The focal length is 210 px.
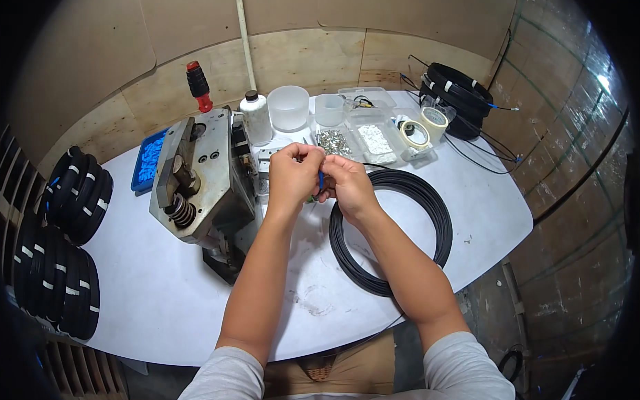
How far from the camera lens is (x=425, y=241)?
0.452m

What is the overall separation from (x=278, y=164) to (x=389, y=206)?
12.29 inches

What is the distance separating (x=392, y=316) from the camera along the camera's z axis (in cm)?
35.8

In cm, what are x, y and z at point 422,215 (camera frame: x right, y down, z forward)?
(25.5, 3.9, 48.3)

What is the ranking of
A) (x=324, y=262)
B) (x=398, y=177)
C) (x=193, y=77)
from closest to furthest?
(x=193, y=77) < (x=324, y=262) < (x=398, y=177)

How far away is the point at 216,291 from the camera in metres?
0.378

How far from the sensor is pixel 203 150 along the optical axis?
282 millimetres

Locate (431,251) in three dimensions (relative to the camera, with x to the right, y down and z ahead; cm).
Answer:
(26.2, 12.1, 43.7)

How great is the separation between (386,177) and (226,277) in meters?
0.429

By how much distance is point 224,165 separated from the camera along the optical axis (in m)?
0.268

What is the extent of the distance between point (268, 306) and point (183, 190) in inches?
8.00

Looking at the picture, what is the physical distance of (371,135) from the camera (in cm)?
59.5

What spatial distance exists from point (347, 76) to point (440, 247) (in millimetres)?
770

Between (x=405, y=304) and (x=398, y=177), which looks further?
(x=398, y=177)

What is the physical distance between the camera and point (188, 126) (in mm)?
262

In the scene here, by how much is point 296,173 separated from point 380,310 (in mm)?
307

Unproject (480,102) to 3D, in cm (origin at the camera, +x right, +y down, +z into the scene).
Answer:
(53.3, -32.3, 49.5)

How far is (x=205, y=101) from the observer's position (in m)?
0.322

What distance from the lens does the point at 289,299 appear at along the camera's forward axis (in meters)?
0.381

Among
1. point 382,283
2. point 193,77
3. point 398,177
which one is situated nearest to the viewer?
point 193,77

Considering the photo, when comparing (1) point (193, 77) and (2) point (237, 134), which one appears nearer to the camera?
(1) point (193, 77)

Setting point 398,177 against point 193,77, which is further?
point 398,177

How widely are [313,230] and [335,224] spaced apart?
0.059m
